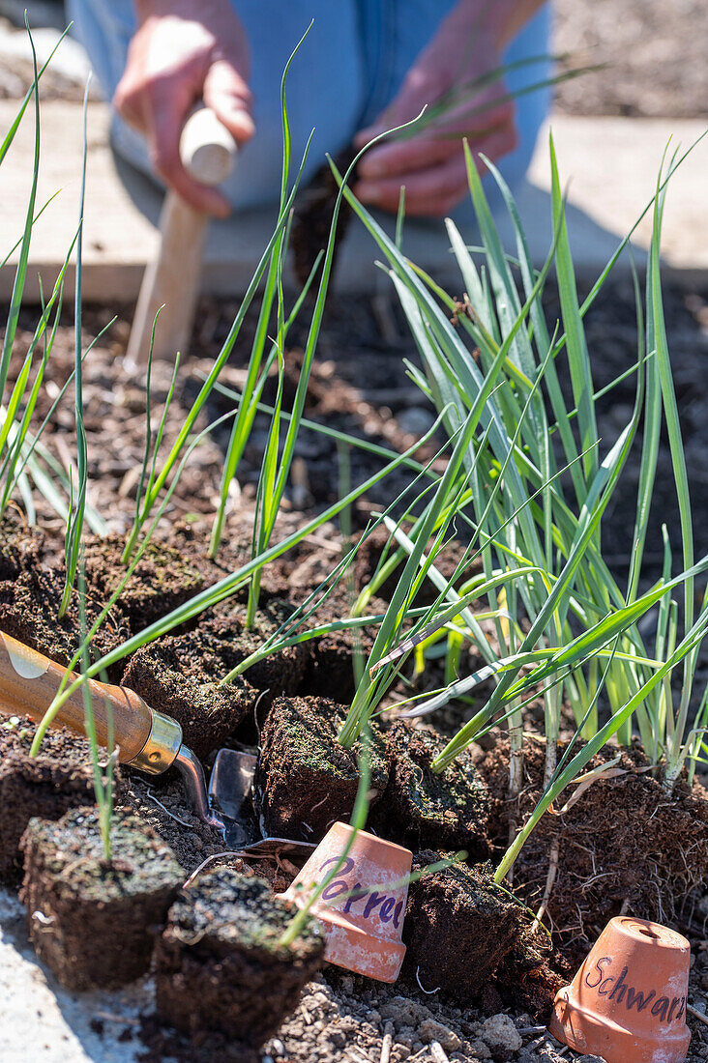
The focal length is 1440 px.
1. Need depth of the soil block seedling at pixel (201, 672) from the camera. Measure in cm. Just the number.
52.6
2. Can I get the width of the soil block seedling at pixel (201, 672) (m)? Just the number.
0.043
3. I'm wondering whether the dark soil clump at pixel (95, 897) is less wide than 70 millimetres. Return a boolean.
True
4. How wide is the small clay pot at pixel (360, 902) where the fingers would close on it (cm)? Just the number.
3.9
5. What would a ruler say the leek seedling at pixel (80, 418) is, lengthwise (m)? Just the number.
0.187
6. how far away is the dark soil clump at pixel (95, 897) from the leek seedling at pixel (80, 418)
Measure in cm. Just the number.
16.0
